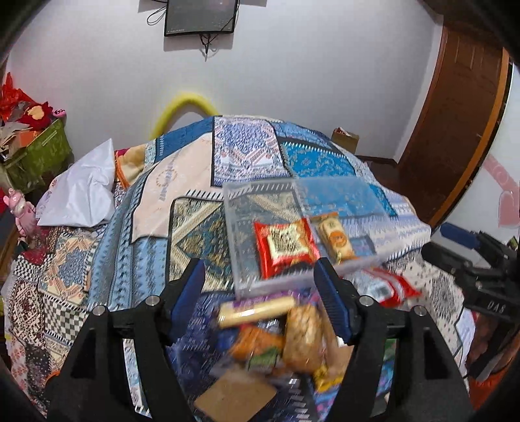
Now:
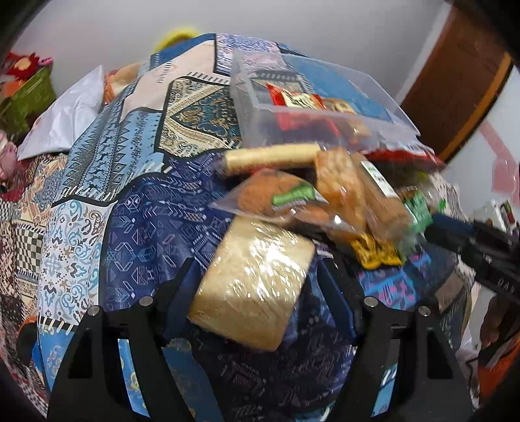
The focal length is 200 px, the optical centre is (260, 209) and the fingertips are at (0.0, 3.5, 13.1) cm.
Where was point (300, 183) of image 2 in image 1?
[269, 348]
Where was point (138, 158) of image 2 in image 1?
[153, 292]
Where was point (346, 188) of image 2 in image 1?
[302, 356]
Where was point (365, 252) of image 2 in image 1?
[321, 380]
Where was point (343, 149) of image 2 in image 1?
[310, 308]
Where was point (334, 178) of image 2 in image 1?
[295, 346]
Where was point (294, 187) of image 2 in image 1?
[265, 352]
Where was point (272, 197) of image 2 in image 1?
[249, 357]
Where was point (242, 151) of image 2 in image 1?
[231, 311]
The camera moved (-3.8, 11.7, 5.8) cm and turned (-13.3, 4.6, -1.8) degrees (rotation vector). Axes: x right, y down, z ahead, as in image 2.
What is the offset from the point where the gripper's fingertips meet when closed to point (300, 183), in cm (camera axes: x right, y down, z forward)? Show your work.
Match in image 1: (269, 348)
Lens distortion: too large to triangulate
Depth ≈ 13.3 cm
Right of the camera = (x − centre x) × depth ÷ focal length = (300 − 260) × 13.3 ÷ 200 = 2.7 cm
Down from the camera = (y − centre y) × depth ÷ focal length = (183 − 209) × 13.3 ÷ 200 = -1.7 cm
Offset = (right, down, depth) − fingertips = (2.7, -1.7, 13.3) − (0.0, 3.5, 13.1) = (2.7, -5.2, 0.2) cm
Between the fingers? no
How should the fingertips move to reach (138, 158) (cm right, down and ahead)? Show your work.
Match in image 1: (153, 292)
Lens distortion: too large to triangulate
Depth ≈ 19.3 cm
Right of the camera ≈ -13.9 cm
Down from the camera ≈ -5.8 cm
Offset = (right, down, depth) − fingertips = (-13.9, -5.8, 19.3) − (0.0, 3.5, 13.1) = (-13.9, -9.3, 6.2) cm
Between the fingers? no
